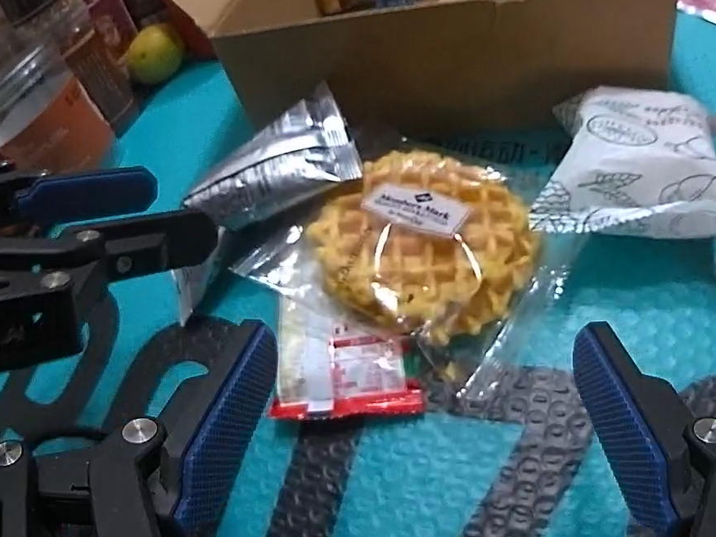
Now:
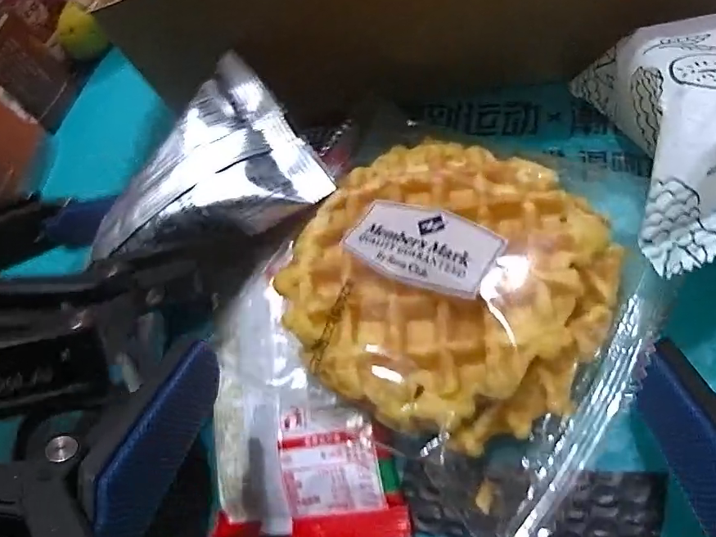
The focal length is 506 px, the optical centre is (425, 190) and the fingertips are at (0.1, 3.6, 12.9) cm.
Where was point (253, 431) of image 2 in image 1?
[309, 337]
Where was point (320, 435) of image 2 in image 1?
[361, 337]
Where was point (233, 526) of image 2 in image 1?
[284, 408]
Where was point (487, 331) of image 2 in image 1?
[457, 260]
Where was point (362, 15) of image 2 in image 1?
[408, 67]
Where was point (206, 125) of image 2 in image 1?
[290, 129]
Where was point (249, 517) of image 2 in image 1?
[298, 401]
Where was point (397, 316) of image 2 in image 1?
[399, 250]
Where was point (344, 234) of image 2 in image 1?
[361, 200]
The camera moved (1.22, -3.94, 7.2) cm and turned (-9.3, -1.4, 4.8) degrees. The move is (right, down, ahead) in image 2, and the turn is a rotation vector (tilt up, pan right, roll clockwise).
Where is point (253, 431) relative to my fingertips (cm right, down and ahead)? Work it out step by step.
In image 1: (309, 337)
Lens distortion: too large to triangulate
Depth by eye ≈ 12.7 cm
Right of the camera ≈ -4.9 cm
Down from the camera ≈ 6.9 cm
Offset = (right, down, depth) - fingertips = (-4.9, 6.9, 12.7) - (0.1, 3.6, 12.9) = (-5.0, 3.3, -0.2) cm
Between the fingers? no
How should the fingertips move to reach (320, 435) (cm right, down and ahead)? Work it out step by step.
In image 1: (361, 337)
Lens distortion: too large to triangulate
Depth by eye ≈ 12.3 cm
Right of the camera ≈ -2.8 cm
Down from the camera ≈ 6.6 cm
Offset = (right, down, depth) - fingertips = (-2.8, 6.6, 12.3) - (0.1, 3.6, 12.9) = (-2.9, 3.0, -0.6) cm
Between the fingers? no
